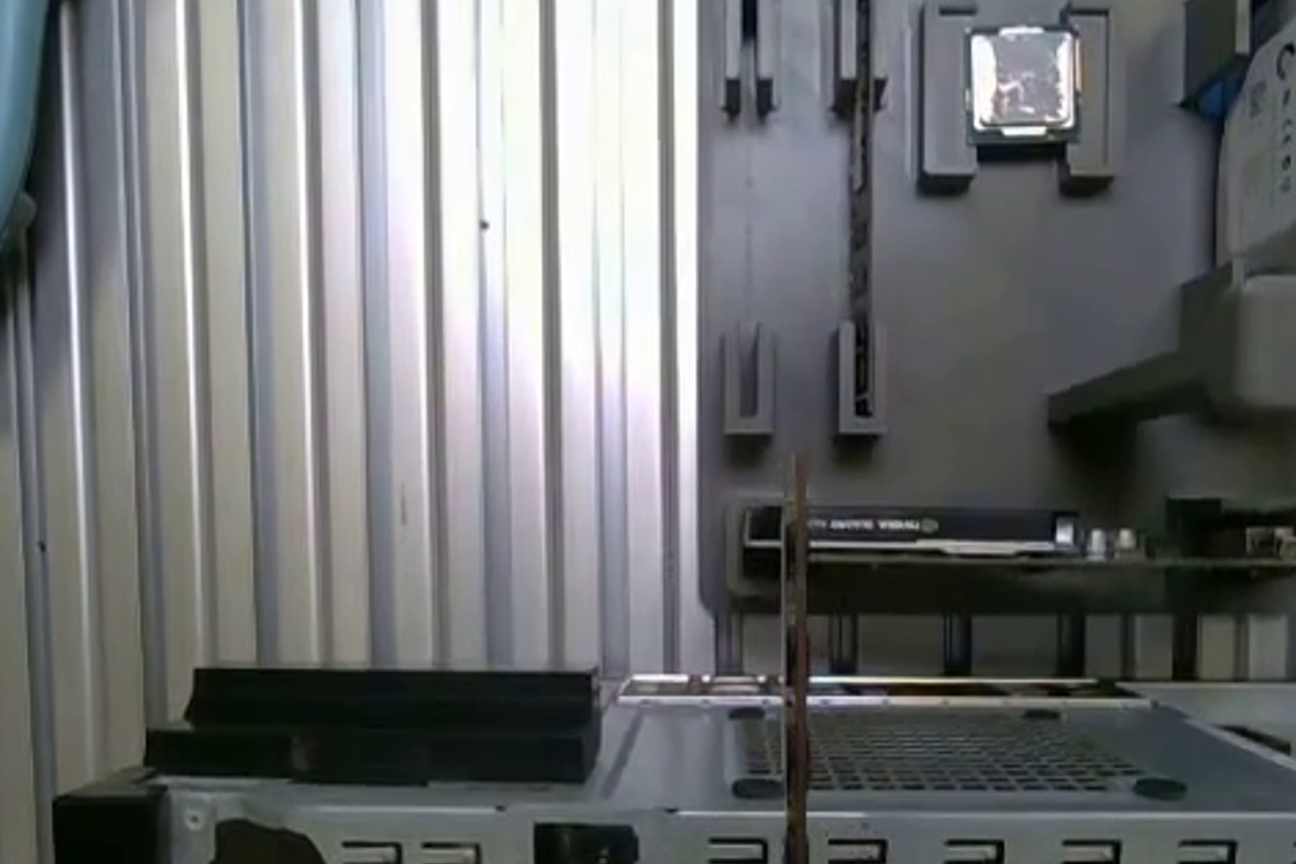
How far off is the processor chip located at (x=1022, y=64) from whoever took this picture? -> 34.3 cm.
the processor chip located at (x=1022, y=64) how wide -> 3.4 cm.
